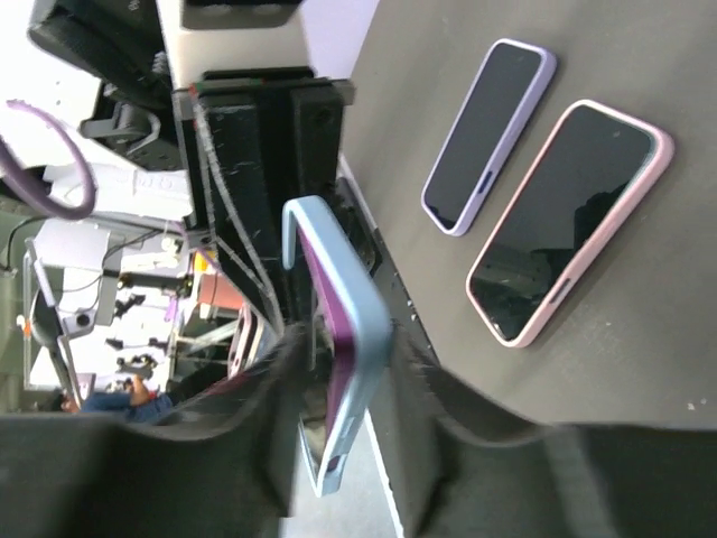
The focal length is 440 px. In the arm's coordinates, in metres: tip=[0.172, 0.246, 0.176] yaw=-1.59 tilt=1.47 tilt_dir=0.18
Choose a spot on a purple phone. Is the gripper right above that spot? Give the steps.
Purple phone: pixel (340, 377)
Going straight down, the gripper lands at: (642, 382)
Error right in the image ≈ -0.002 m
Error up in the image ≈ -0.015 m
Image right, in the arm's axes = (cos(yaw), sin(yaw)) = (cos(-1.59), sin(-1.59)) = (-0.019, -1.000)
Image up, in the arm's axes = (-sin(yaw), cos(yaw)) = (1.000, -0.019)
Move = error right × image right + error up × image up = -0.002 × (-0.019, -1.000) + (-0.015) × (1.000, -0.019) = (-0.015, 0.002) m
New position = tip + move = (0.172, 0.246) + (-0.015, 0.002) = (0.157, 0.248) m
Length of the move = √((-0.015)² + 0.002²) = 0.015 m
Lined up (within 0.02 m)? 0.015 < 0.02, so yes
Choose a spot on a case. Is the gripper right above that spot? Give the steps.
Case: pixel (361, 319)
Going straight down, the gripper lands at: (642, 382)
Error right in the image ≈ 0.022 m (as if seen from straight overhead; perspective puts the point's pixel left of the landing spot)
Error up in the image ≈ -0.004 m
Image right, in the arm's axes = (cos(yaw), sin(yaw)) = (cos(-1.59), sin(-1.59)) = (-0.019, -1.000)
Image up, in the arm's axes = (-sin(yaw), cos(yaw)) = (1.000, -0.019)
Move = error right × image right + error up × image up = 0.022 × (-0.019, -1.000) + (-0.004) × (1.000, -0.019) = (-0.004, -0.022) m
New position = tip + move = (0.172, 0.246) + (-0.004, -0.022) = (0.168, 0.224) m
Length of the move = √((-0.004)² + (-0.022)²) = 0.022 m
Lined up (within 0.02 m)? 0.022 ≥ 0.02, so no
